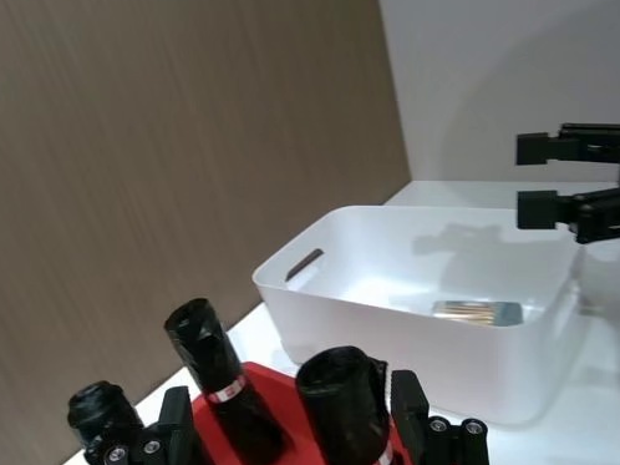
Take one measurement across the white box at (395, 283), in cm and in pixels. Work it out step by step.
Physical size ≈ 32.2 cm
Endpoints: (283, 247), (579, 342)
Size in pixels = sqrt((579 - 283)^2 + (342 - 247)^2) = 311 px
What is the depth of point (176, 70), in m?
0.58
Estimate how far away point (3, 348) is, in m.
0.47
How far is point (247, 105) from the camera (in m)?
0.66
